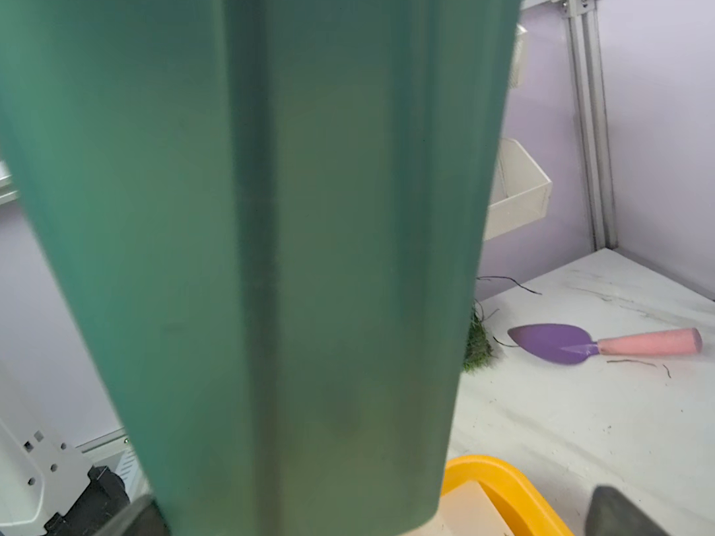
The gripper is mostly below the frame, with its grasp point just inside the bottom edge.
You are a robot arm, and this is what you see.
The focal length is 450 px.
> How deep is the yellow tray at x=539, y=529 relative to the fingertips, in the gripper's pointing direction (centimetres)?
15.4
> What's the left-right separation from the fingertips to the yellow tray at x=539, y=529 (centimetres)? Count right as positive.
12.5
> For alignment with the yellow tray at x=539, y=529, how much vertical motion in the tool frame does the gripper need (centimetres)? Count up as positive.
-23.0
